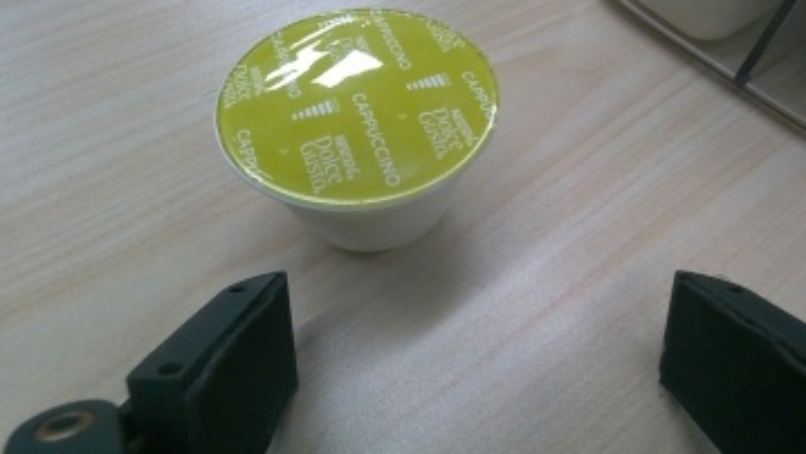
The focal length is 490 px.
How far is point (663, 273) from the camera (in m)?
0.119
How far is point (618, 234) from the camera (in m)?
0.124
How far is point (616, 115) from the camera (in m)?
0.145
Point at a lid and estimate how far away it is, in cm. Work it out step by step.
Location: (355, 104)
Opposite edges: (216, 107), (495, 107)
Size in the image = 495 - 216 = 279 px
True size ≈ 5.4 cm
Distance = focal length × true size / size in the image = 490 × 5.4 / 279 = 9.5 cm
